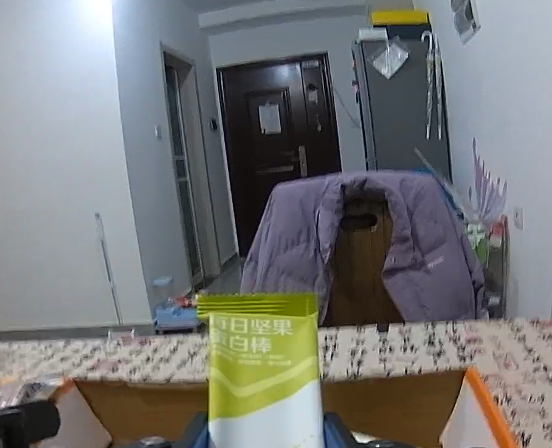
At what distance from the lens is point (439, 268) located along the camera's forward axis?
1058 mm

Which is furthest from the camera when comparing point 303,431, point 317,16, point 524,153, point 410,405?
point 317,16

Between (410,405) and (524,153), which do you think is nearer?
(410,405)

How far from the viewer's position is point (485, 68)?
6.151 feet

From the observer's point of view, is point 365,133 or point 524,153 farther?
point 365,133

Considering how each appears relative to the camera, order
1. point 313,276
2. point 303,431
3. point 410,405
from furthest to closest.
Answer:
1. point 313,276
2. point 410,405
3. point 303,431

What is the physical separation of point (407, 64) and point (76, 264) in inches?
100.65

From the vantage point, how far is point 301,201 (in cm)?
117.2

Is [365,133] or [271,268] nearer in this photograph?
[271,268]

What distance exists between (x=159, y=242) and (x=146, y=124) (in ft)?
2.78

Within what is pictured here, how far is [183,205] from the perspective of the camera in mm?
3725

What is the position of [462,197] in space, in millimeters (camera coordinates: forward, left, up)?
(2548, -1107, 193)

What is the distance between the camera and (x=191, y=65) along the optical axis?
4.08 meters

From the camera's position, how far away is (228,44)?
4614mm

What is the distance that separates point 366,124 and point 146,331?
6.516 feet

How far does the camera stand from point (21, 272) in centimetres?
285.8

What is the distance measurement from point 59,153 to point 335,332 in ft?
8.81

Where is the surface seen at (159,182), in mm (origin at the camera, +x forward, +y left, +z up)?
(3220, 837, 320)

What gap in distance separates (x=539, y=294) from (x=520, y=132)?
63.3 centimetres

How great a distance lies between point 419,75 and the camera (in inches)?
110.99

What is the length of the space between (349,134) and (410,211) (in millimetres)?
3722

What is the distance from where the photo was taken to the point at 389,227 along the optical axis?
3.644ft

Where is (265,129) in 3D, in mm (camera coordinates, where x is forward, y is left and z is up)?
(4763, 103, 1013)
